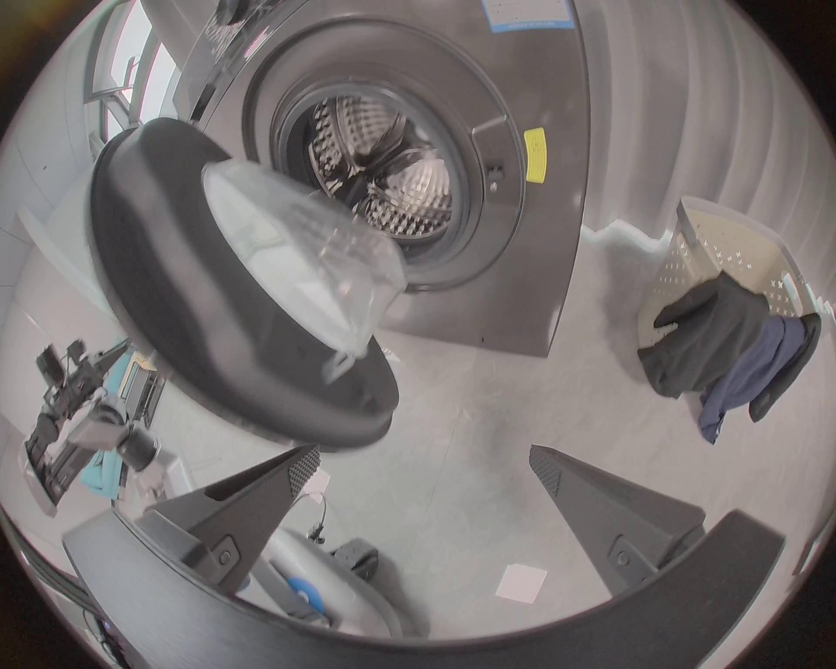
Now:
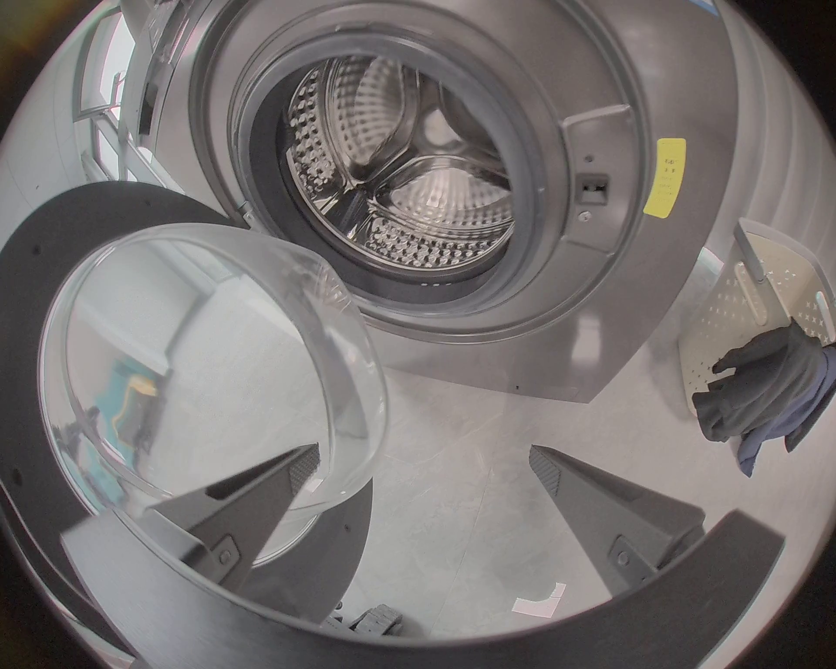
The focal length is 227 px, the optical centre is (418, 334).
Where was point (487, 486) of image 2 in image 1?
[456, 426]
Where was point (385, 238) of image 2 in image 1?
[381, 216]
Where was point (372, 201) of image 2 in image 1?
[372, 185]
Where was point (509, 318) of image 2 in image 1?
[463, 267]
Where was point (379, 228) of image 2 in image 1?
[376, 208]
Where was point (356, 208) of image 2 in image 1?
[357, 190]
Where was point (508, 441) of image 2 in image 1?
[476, 389]
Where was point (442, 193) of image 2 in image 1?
[428, 179]
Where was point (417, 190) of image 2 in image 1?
[410, 177]
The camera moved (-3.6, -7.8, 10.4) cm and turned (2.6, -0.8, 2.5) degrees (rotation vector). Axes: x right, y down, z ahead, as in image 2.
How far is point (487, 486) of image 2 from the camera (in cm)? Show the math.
Same point in image 1: (456, 426)
Lens distortion: too large to triangulate
Depth by eye: about 42.1 cm
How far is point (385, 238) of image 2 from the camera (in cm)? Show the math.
Same point in image 1: (381, 216)
Lens distortion: too large to triangulate
Depth by eye: about 51.6 cm
